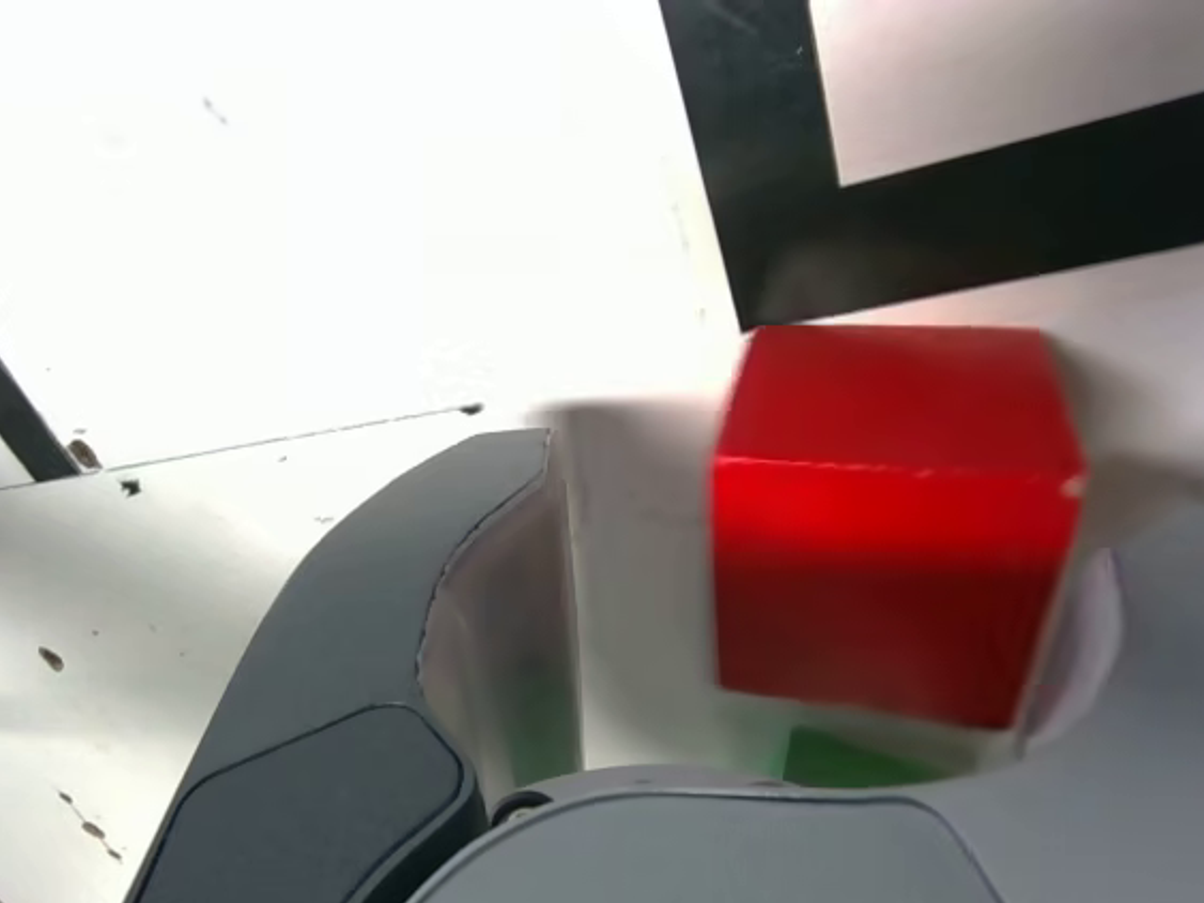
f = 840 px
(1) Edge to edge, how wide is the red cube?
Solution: 4.0 cm
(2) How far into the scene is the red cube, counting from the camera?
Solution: 9.4 cm
